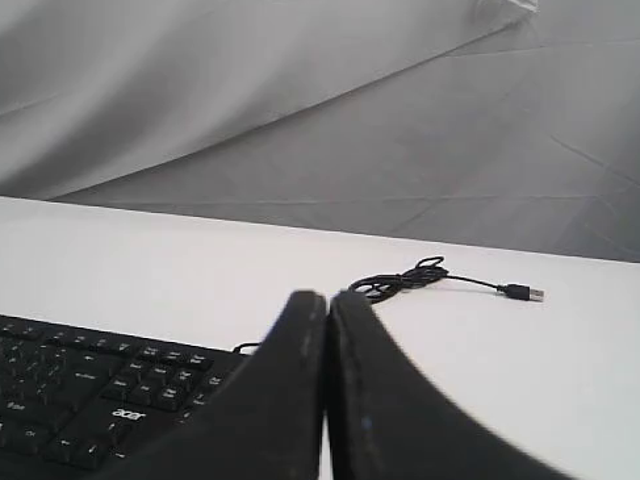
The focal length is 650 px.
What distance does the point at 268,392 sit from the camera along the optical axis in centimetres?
8.1

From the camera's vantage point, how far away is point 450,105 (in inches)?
40.84

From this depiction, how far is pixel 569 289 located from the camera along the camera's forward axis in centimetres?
61.6

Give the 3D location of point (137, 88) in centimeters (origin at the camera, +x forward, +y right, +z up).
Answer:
(110.7, -31.6, 26.2)

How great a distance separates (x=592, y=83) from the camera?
0.979 m

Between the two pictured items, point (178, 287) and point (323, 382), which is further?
point (178, 287)

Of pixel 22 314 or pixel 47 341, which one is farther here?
pixel 22 314

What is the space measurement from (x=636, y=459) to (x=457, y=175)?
0.709 m

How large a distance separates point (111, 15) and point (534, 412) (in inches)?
36.50

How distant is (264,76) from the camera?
3.481ft

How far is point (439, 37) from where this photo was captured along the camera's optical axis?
3.258 ft

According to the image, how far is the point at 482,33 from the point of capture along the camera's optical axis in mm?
980

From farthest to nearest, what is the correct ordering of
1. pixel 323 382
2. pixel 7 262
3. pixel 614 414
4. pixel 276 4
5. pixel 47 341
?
pixel 276 4 → pixel 7 262 → pixel 47 341 → pixel 614 414 → pixel 323 382

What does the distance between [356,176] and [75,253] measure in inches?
21.09

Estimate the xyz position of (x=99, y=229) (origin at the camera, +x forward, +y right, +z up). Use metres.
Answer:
(0.769, -0.261, 0.013)

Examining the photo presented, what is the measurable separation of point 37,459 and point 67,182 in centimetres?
90.5

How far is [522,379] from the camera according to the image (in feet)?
1.613

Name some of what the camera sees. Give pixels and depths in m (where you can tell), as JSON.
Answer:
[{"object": "keyboard", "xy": [45, 387], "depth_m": 0.449}, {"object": "cable coil", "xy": [404, 279]}]
